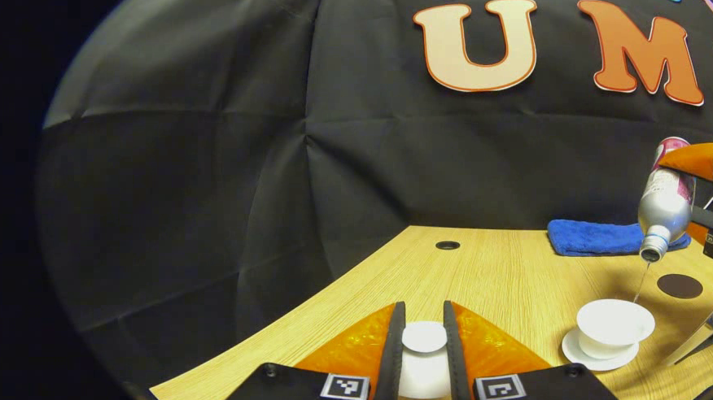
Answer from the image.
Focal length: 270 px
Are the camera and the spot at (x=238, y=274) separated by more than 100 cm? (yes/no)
No.

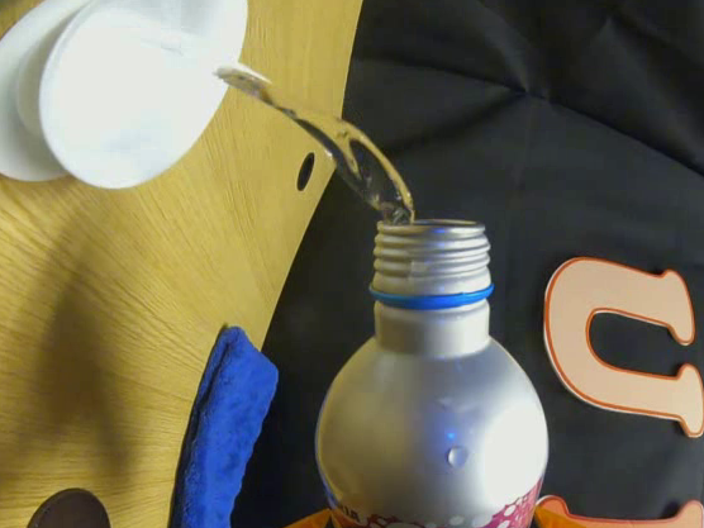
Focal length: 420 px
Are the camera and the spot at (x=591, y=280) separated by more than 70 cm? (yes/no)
No.

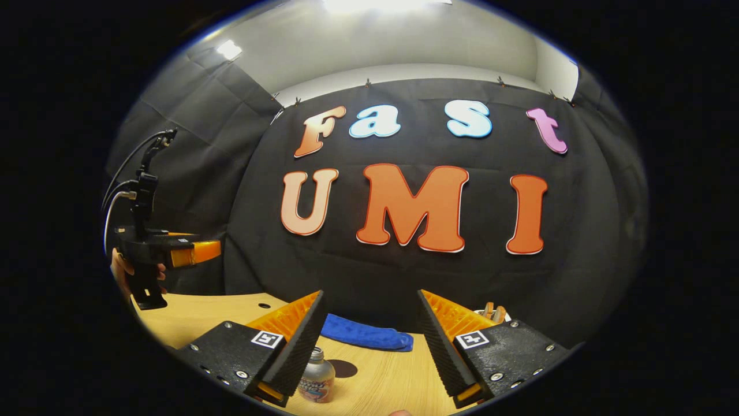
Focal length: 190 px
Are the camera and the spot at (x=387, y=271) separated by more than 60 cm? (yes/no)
No.

